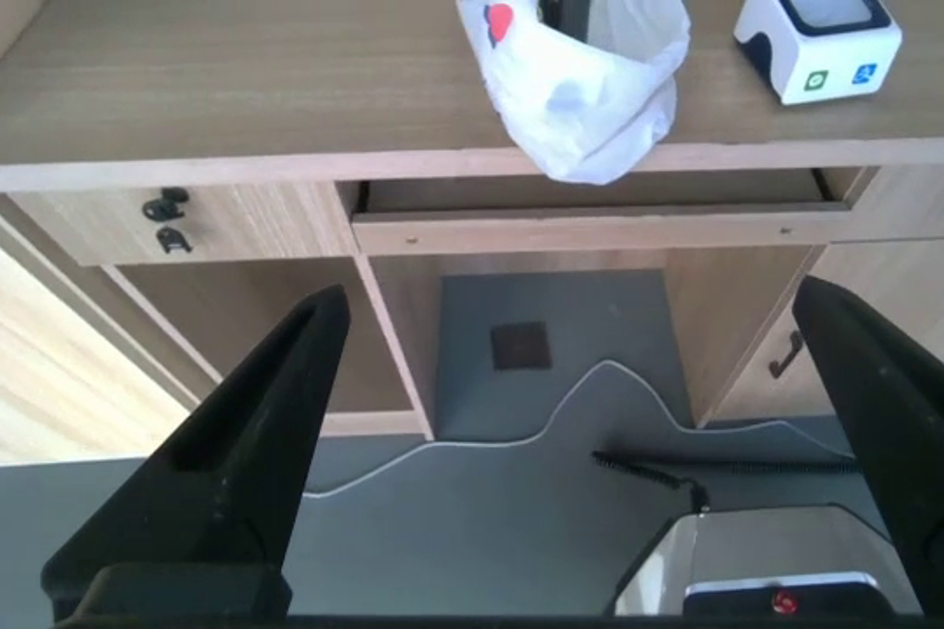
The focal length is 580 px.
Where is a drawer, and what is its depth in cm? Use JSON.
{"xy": [280, 219], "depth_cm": 54.9}
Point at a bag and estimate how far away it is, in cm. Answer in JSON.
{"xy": [583, 95], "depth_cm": 39.3}
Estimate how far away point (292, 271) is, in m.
1.109
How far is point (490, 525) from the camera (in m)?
0.997
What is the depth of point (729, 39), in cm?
55.7
